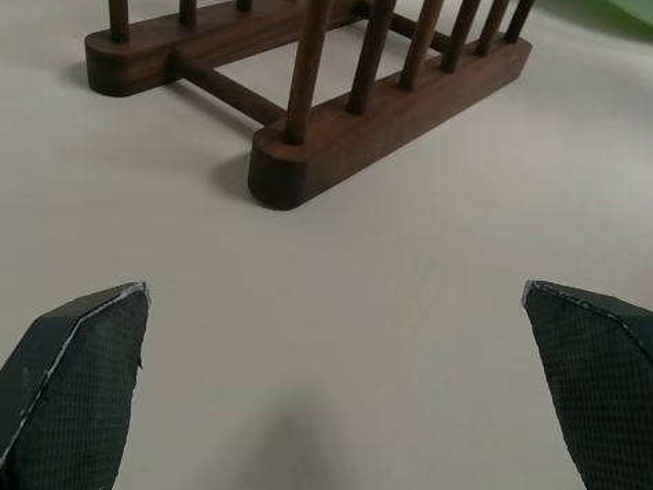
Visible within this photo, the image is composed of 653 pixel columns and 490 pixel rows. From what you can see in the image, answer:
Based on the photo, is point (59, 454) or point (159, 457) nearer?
point (59, 454)

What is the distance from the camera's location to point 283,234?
163 mm

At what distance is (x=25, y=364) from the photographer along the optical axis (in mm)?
65

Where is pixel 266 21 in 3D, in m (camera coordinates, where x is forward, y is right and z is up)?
(0.248, -0.027, 0.103)

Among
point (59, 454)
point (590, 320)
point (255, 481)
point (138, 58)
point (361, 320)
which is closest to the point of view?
point (59, 454)

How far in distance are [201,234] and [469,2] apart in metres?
0.143

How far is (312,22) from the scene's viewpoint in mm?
145

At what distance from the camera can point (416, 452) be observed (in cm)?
11.9

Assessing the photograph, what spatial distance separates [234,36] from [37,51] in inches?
3.21

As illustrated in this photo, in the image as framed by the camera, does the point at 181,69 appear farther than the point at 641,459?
Yes

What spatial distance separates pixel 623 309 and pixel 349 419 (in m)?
0.063

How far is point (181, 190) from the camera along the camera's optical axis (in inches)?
6.63

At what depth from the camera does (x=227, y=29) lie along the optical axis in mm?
231

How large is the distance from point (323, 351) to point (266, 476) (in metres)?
0.035

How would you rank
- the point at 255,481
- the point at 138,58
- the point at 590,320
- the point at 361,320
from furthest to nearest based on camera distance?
the point at 138,58
the point at 361,320
the point at 255,481
the point at 590,320

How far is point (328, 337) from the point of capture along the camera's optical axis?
13.7cm

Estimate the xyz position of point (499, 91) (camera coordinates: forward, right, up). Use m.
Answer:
(0.278, 0.086, 0.077)

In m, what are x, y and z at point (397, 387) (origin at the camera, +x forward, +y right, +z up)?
(0.130, 0.017, -0.034)

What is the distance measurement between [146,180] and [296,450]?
0.098m

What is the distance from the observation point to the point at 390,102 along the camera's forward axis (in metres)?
0.203

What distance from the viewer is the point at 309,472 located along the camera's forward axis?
11.0 centimetres

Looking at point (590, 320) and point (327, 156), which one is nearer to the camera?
point (590, 320)

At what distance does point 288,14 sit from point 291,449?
0.212 m
